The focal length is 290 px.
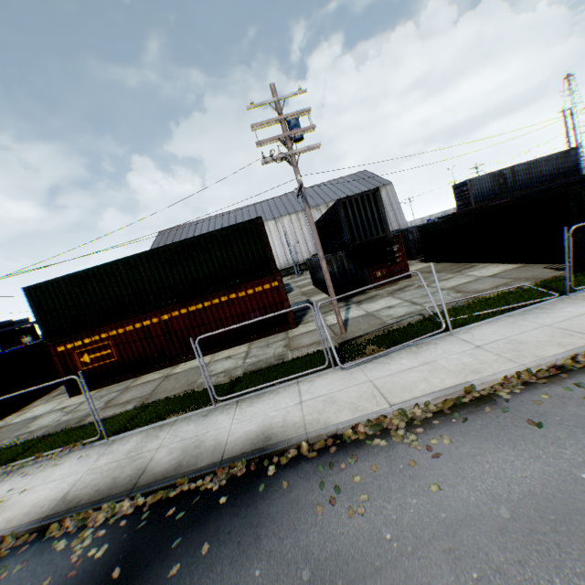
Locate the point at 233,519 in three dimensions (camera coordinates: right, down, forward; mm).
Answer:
(-967, 3725, 4797)

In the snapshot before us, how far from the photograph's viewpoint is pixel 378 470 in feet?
16.1

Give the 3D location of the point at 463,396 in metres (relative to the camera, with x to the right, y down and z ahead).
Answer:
(3.55, 2.15, 6.07)

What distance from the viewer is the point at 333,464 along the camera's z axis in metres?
5.33

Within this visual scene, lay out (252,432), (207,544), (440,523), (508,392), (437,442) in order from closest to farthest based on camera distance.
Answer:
1. (440,523)
2. (207,544)
3. (437,442)
4. (508,392)
5. (252,432)

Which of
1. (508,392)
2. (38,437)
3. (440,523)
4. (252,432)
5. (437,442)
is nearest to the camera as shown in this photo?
(440,523)

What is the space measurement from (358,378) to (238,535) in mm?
4460

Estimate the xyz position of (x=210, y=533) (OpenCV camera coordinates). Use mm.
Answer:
(-1306, 3844, 4668)

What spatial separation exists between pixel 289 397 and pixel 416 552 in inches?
187

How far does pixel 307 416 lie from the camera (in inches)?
267

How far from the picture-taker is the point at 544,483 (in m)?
3.88

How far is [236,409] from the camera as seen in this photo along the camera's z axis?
8.23m

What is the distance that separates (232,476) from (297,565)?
94.3 inches

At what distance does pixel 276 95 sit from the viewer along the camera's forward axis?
1084 centimetres

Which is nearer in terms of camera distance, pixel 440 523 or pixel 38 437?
pixel 440 523

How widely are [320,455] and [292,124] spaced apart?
11.1 meters

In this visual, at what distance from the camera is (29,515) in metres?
6.22

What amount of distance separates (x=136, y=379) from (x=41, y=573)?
34.5 feet

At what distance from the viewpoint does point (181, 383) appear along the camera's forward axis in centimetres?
1199

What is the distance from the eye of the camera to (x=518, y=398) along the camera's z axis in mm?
5586

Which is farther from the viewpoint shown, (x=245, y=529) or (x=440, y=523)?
(x=245, y=529)

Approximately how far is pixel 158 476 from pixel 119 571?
1.79 m

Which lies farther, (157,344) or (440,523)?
(157,344)
